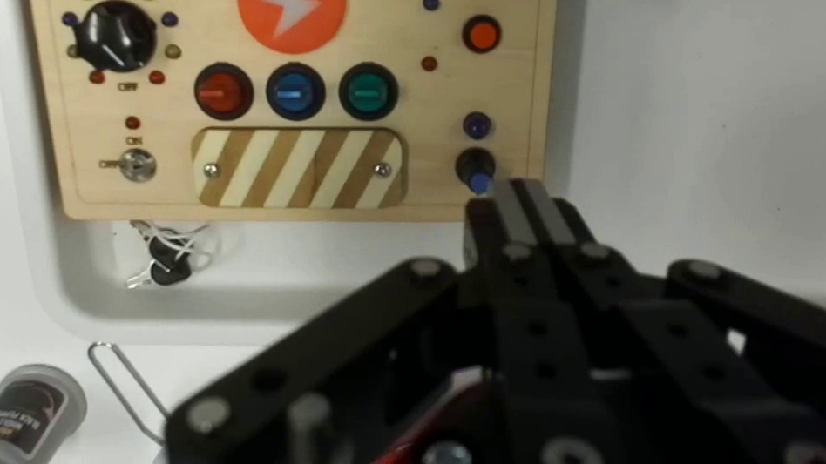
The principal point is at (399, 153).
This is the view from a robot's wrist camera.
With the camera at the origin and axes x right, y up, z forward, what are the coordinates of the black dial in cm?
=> (-10.4, 4.3, 23.9)
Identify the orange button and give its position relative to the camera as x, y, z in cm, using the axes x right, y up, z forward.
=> (3.3, 4.4, 24.2)
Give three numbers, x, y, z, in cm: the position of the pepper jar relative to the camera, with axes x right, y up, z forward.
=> (-17.6, -12.4, 30.0)
